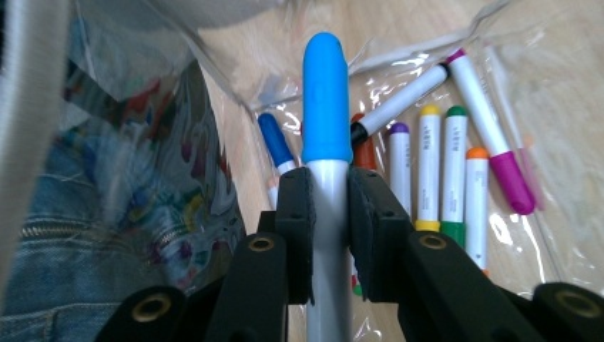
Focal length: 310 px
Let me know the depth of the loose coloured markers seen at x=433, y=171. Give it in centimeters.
23.1 centimeters
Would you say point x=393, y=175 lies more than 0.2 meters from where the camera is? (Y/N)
Y
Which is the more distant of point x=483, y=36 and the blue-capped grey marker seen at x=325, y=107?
point x=483, y=36
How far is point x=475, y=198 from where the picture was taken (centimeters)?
22.5 centimeters
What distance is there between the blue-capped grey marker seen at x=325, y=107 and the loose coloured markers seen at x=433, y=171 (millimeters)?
144 millimeters
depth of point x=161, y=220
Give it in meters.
0.299 meters
